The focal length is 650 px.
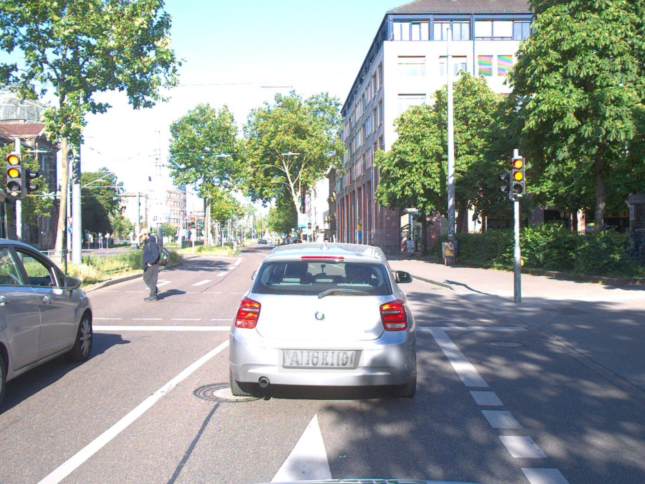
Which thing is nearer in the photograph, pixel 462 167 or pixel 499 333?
pixel 499 333

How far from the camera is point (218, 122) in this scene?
5959 centimetres

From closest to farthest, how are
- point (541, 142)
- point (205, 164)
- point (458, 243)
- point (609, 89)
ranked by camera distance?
1. point (609, 89)
2. point (541, 142)
3. point (458, 243)
4. point (205, 164)

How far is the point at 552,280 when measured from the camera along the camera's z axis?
20.8 m

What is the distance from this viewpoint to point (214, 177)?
2427 inches

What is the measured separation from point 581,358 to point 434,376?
7.61 feet

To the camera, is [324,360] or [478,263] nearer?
[324,360]

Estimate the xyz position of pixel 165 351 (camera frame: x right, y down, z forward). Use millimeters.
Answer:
(-2048, 1362, 8549)

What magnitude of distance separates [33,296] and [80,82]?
14.3 meters

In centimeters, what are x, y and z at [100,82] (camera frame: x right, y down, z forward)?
(-634, -435, 1875)

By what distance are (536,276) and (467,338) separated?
14.0 meters

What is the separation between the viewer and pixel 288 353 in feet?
19.7

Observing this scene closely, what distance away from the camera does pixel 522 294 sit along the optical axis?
1713 cm

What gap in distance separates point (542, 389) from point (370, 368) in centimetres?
212

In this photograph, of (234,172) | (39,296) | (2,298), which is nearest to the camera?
(2,298)

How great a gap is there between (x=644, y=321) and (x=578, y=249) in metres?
10.6

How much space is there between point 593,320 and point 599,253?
30.7ft

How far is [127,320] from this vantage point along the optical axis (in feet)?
38.2

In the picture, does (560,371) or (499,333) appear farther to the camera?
(499,333)

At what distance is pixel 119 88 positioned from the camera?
19553 millimetres

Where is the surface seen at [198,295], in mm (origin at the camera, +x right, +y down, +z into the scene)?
(-3197, 1325, 16959)

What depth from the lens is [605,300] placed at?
14.8 meters

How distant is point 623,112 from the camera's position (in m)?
20.0
